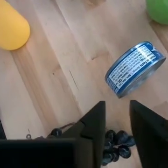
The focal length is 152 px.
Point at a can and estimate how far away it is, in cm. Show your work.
Location: (135, 69)
Opposite edges: (111, 89), (155, 47)
Apparent size = sqrt((155 - 111)^2 + (89 - 47)^2) = 61 px
True size: about 7.7 cm
Distance from the camera = focal length * true size / apparent size = 152 * 7.7 / 61 = 19.2 cm
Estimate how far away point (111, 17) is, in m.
0.283
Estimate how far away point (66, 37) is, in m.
0.286
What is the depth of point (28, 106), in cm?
27.1
